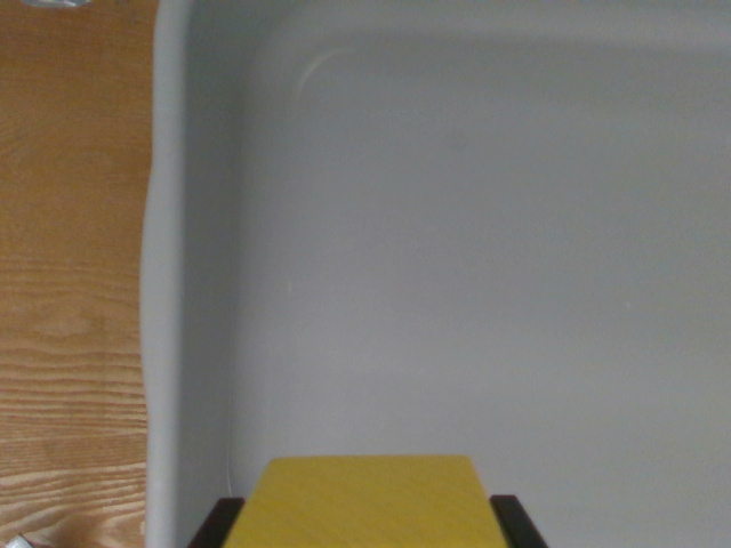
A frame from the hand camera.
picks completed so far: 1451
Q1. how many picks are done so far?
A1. 1451 picks are done so far.

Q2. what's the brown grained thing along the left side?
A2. It's a wooden tabletop.

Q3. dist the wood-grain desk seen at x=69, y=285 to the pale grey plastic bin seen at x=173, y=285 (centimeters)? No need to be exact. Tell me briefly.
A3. 17 centimeters

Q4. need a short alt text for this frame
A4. Wrist-camera view looking down into an empty grey plastic bin.

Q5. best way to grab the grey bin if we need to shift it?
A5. Pinch it by the raised side wall or rim, since the flat floor gives nothing to grip.

